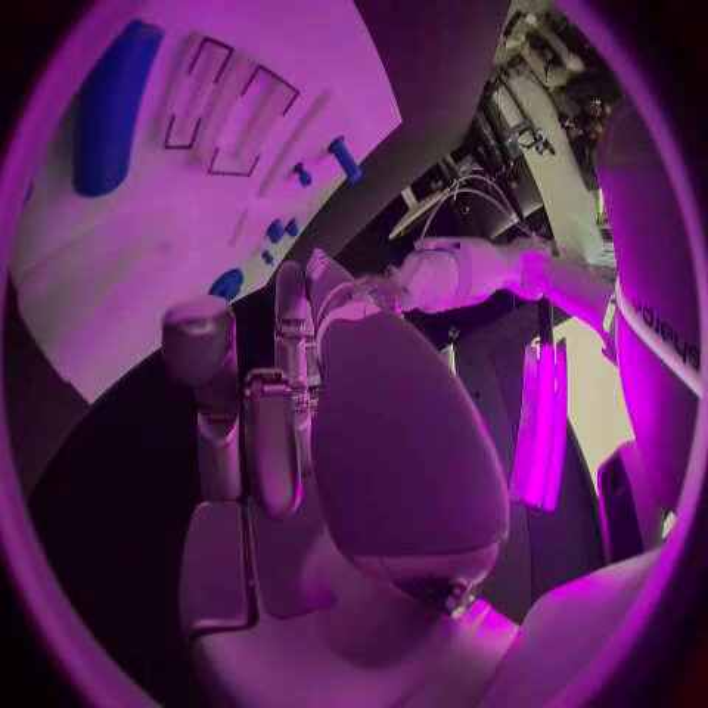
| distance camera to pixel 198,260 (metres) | 0.175 |
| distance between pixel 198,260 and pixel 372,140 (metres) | 0.261 |
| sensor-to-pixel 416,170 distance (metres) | 0.454 |
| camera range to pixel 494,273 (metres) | 0.335 |
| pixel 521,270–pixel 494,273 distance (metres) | 0.098 |
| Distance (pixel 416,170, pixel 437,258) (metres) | 0.324 |
